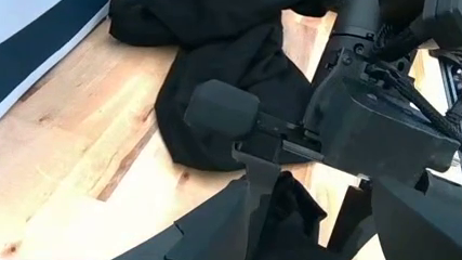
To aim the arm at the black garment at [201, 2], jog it 4.4 in to the left and 2.5 in up.
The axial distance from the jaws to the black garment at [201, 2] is 15.0 in.
